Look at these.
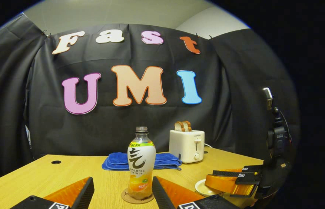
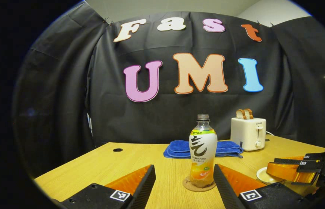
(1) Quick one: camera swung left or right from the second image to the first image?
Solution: right
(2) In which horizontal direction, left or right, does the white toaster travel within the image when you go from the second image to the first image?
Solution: left
